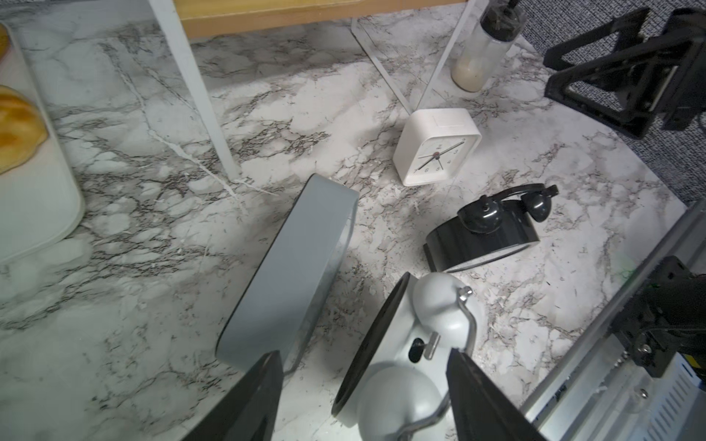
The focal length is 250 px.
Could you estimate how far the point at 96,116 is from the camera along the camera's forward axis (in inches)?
10.75

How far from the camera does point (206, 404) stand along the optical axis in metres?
0.21

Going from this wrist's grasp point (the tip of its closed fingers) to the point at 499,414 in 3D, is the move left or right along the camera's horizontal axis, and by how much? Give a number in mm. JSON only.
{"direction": "right", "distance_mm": 35}

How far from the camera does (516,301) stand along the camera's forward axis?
309 millimetres

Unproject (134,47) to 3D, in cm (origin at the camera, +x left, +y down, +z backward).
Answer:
(29.4, -21.4, -31.8)

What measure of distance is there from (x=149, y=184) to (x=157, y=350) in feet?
0.51

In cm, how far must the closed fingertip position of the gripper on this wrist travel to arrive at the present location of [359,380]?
6.1

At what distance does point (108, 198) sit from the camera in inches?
9.70

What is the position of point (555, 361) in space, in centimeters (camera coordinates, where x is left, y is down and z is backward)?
(-23.0, 15.2, -29.2)

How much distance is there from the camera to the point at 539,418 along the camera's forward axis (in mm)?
264

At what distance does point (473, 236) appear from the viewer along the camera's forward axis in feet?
0.72

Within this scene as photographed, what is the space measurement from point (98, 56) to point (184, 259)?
0.28 m

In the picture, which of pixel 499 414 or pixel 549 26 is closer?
pixel 499 414

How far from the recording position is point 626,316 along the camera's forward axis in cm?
32.5

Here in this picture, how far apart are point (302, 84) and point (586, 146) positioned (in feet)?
1.70

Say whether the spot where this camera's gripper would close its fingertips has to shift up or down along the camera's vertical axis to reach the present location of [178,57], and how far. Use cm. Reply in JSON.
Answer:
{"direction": "up", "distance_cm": 15.2}

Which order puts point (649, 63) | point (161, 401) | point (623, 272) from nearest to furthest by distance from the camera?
1. point (649, 63)
2. point (161, 401)
3. point (623, 272)

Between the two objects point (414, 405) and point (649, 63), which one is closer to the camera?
point (414, 405)

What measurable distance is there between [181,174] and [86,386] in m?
0.19

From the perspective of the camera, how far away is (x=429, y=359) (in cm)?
13.8

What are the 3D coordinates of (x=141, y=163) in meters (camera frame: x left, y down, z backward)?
(0.238, -0.062, -0.266)

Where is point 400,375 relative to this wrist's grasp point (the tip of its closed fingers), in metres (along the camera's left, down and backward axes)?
(-0.021, 0.026, -0.037)

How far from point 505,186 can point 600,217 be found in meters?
0.17

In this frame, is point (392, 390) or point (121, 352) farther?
point (121, 352)

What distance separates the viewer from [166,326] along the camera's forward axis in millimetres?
220

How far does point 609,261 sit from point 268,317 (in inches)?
18.86

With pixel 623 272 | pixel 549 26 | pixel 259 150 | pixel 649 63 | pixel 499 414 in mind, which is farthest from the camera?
pixel 549 26
